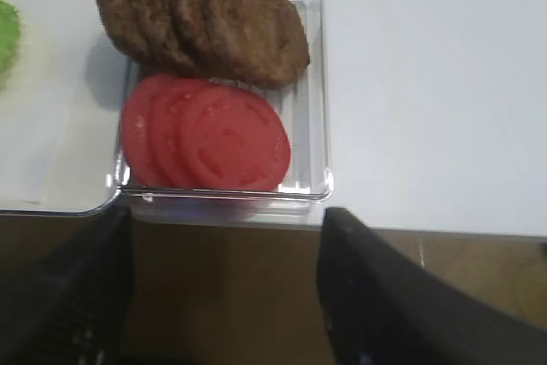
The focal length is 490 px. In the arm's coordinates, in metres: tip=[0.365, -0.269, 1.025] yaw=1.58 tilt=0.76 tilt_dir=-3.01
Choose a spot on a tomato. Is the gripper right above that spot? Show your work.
Tomato: at (232, 140)
Spot straight below the gripper: (275, 325)
Offset right in the image ≈ -0.015 m
Offset up in the image ≈ 0.098 m
Image right, in the arm's axes = (cos(yaw), sin(yaw)) = (cos(1.58), sin(1.58)) = (-0.009, 1.000)
Image up, in the arm's axes = (-sin(yaw), cos(yaw)) = (-1.000, -0.009)
Move = offset right * image right + offset up * image up = -0.015 * (-0.009, 1.000) + 0.098 * (-1.000, -0.009) = (-0.098, -0.016) m
Goal = tip + move = (0.365, -0.269) + (-0.098, -0.016) = (0.267, -0.285) m
Length of the move = sqrt((-0.098)^2 + (-0.016)^2) = 0.099 m
Lined up (within 0.02 m)? 0.099 >= 0.02, so no
